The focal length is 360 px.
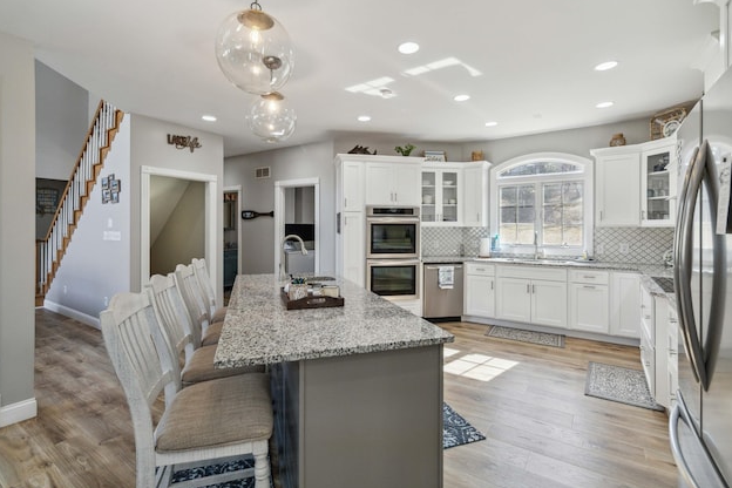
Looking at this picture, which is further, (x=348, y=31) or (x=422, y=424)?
(x=348, y=31)

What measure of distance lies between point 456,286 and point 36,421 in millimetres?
4543

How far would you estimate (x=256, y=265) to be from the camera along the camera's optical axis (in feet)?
22.0

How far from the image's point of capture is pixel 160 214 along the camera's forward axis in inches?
249

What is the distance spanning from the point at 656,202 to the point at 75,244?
7736 mm

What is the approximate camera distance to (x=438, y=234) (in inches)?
228

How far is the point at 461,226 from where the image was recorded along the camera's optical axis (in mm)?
5696

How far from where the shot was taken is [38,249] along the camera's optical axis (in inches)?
247

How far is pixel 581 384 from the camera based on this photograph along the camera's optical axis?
10.3 feet

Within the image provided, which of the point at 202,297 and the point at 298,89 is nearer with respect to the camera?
the point at 202,297

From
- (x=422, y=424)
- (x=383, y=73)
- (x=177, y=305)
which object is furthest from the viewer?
(x=383, y=73)

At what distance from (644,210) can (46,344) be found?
23.3 ft

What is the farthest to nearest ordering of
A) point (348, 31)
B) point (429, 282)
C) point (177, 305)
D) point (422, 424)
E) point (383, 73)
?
point (429, 282), point (383, 73), point (348, 31), point (177, 305), point (422, 424)

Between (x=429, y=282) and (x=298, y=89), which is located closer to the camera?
(x=298, y=89)

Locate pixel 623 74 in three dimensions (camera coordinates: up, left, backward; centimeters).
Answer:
(150, -229, -326)

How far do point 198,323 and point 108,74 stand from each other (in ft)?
8.23

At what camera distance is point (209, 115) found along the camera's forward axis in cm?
442

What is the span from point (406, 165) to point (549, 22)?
2784 millimetres

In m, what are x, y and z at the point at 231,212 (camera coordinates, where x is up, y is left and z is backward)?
(0.74, 3.21, -8.66)

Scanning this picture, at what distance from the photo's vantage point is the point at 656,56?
293cm

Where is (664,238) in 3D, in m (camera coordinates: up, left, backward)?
(0.06, -3.57, -4.37)

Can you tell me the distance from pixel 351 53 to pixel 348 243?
2.53 meters

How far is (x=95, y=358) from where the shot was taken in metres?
3.74
